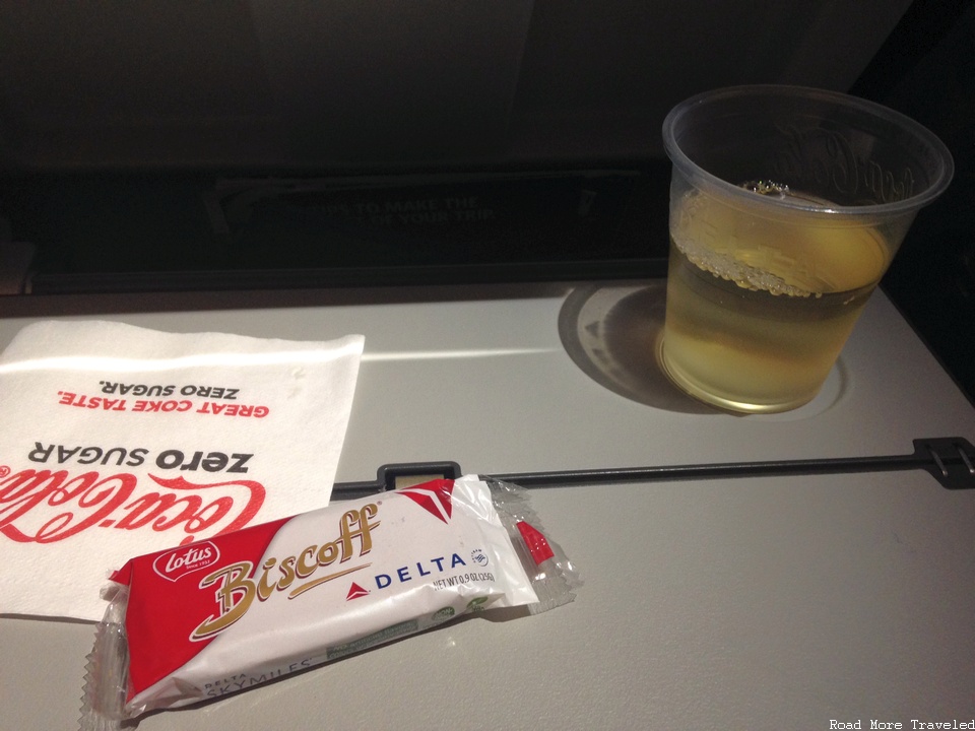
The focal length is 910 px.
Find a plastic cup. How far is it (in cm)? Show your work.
Pixel: (783, 235)
Edge pixels: (707, 402), (844, 94)
Size in pixels = sqrt((844 - 707)**2 + (402 - 94)**2) = 337 px
True size ~ 9.1 cm
Distance from the camera = focal length * true size / size in pixels = 910 * 9.1 / 337 = 24.6 cm
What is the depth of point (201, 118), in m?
0.293
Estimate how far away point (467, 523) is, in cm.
22.2
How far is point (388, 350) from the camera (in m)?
0.279
